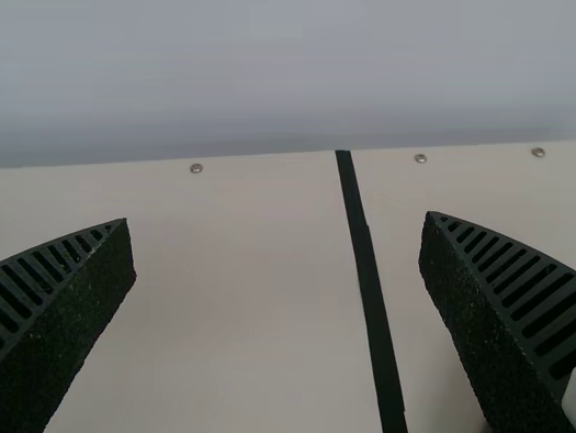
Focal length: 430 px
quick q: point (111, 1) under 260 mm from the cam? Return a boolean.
False
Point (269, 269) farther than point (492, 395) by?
317 mm
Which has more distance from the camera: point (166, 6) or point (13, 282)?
Point (166, 6)
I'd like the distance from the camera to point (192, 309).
375 mm
